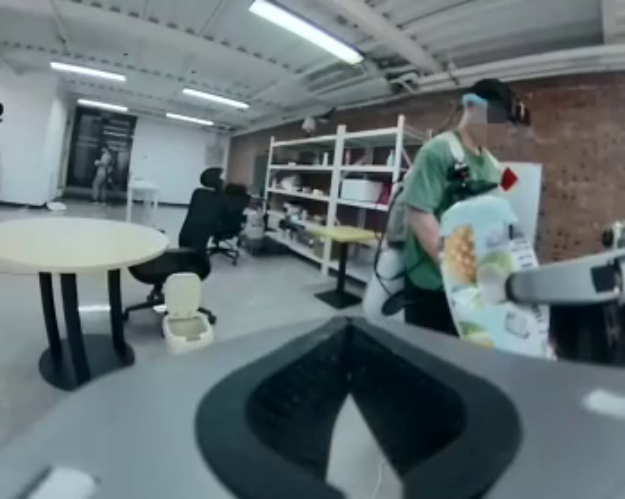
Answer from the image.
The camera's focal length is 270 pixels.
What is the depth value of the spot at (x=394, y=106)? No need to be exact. 3.1 m
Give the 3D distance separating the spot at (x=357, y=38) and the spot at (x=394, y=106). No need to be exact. 1.1 m
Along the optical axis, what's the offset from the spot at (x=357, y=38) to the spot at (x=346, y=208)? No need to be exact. 1.5 m
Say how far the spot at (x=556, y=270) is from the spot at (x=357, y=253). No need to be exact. 3.7 m
